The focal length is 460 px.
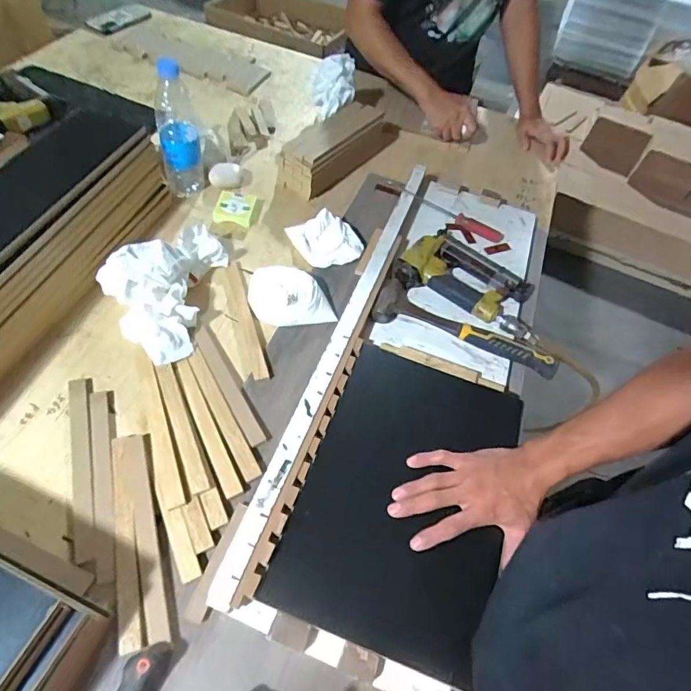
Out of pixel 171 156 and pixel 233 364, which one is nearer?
pixel 233 364

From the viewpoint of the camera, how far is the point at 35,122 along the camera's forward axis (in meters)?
0.89

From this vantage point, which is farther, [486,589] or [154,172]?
[154,172]

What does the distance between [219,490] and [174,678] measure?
0.18m

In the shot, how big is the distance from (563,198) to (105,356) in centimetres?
184.3

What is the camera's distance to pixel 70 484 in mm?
533

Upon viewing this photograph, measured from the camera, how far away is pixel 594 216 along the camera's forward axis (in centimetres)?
191.1

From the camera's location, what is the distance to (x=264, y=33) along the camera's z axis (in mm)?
2032

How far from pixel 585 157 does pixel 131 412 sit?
6.601ft

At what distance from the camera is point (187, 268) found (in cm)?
68.8

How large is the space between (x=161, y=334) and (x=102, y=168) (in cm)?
34.0

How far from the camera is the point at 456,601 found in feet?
1.53

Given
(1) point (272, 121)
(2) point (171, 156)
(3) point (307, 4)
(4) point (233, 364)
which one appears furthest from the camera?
(3) point (307, 4)

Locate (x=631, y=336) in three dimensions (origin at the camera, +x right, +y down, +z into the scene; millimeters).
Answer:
(1092, -34, 1752)

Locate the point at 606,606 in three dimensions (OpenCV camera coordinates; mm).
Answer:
(155, 155, 274)

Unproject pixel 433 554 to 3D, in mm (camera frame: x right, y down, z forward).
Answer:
(94, 222, 488)

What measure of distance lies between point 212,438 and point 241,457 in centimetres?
4.3

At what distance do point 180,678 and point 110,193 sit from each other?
71.7 cm

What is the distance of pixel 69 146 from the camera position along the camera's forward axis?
32.45 inches

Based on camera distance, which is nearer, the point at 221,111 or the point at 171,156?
the point at 171,156

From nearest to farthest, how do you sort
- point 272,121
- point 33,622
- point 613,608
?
1. point 613,608
2. point 33,622
3. point 272,121

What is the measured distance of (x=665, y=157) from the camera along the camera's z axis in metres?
1.87

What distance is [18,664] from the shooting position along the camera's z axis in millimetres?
371
